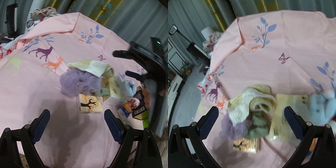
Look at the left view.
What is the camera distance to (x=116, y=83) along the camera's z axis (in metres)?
0.280

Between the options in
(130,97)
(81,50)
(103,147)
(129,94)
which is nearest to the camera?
(103,147)

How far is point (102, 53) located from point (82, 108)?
18.97 inches

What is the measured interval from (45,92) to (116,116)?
25.2 centimetres

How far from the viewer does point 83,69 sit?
0.222 m

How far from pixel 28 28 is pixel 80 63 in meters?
0.559

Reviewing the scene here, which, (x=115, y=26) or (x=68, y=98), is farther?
(x=115, y=26)

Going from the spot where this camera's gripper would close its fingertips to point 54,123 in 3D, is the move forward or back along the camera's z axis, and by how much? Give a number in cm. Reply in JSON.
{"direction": "forward", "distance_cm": 2.2}

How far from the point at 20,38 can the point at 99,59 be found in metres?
0.570

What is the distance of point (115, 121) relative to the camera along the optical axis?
3.17 inches

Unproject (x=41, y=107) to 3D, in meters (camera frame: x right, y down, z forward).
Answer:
(-0.095, 0.052, 0.155)

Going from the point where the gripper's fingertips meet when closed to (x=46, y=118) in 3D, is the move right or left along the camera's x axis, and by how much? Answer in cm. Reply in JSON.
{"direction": "left", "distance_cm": 3.8}

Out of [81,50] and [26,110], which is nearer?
[26,110]

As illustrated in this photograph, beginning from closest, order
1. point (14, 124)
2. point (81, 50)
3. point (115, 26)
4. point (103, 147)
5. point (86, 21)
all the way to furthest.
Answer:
point (14, 124)
point (103, 147)
point (81, 50)
point (86, 21)
point (115, 26)

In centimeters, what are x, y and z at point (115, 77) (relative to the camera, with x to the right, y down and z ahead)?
(13.2, -2.9, 31.2)

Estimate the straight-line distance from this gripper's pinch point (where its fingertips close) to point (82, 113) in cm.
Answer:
8.2

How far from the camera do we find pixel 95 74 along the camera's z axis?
0.723ft

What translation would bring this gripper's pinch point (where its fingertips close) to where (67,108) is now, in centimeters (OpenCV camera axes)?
(-2.8, 2.0, 6.1)

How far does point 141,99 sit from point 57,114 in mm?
364

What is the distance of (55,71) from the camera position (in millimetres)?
238

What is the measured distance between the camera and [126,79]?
1.701ft

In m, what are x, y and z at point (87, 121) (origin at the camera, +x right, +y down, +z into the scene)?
(0.010, 0.099, 0.193)

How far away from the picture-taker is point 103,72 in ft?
0.820

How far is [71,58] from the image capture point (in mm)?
325

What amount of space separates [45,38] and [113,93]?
1.290ft

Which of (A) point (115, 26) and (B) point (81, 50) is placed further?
(A) point (115, 26)

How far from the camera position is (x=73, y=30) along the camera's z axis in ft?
1.629
